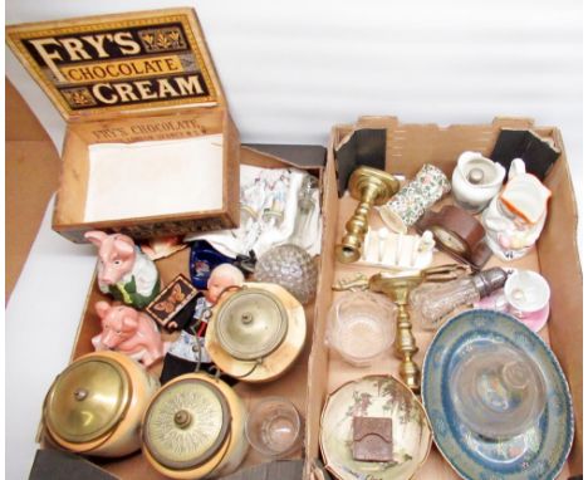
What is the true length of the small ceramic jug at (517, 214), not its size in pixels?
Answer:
153 mm
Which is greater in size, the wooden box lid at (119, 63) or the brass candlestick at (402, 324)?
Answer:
The wooden box lid
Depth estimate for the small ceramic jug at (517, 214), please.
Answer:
1184 mm
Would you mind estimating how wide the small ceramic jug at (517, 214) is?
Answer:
90 mm
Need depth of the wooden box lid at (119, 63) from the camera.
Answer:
1173 mm
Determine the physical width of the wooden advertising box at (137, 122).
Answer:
278 mm
